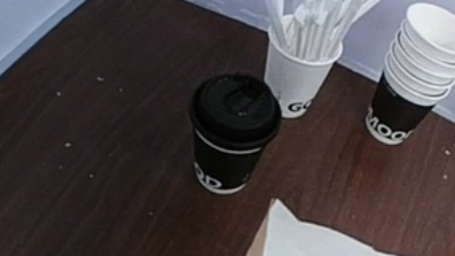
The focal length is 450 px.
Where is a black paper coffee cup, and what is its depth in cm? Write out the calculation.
Location: (233, 107)
Endpoints: (194, 136), (277, 130)
Size in the image = √((277 − 194)² + (136 − 130)²) = 83 px
Physical size ≈ 7.8 cm
Depth = focal length × physical size ÷ size in the image = 450 × 7.8 ÷ 83 = 42.3 cm
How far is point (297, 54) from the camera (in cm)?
46.1
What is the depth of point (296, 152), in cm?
54.1
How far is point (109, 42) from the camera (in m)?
0.625
